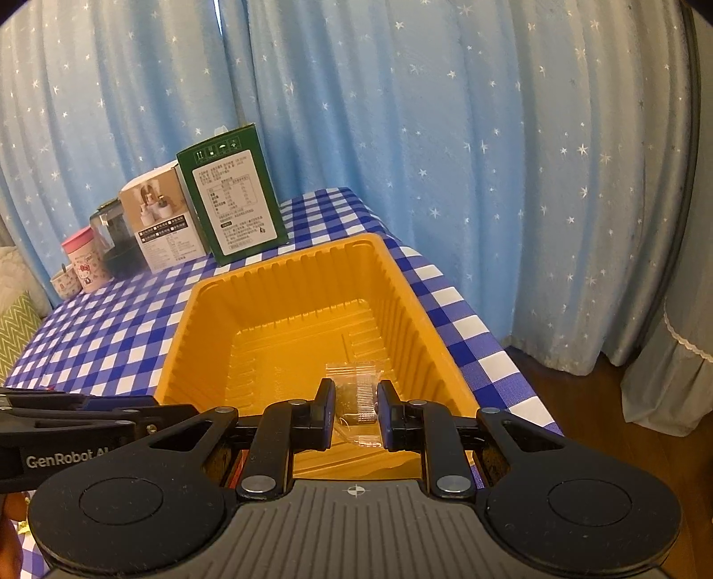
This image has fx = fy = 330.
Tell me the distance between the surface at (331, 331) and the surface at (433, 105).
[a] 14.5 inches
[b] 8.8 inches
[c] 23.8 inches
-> c
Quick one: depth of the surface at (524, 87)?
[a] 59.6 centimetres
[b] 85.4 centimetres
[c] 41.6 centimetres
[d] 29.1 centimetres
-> a
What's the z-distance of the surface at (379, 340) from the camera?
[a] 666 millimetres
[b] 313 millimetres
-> b
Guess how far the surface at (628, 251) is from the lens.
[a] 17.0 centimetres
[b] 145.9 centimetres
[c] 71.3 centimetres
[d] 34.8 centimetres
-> c
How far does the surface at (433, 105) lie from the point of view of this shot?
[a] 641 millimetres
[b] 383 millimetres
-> a
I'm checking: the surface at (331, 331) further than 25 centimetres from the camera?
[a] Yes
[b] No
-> a
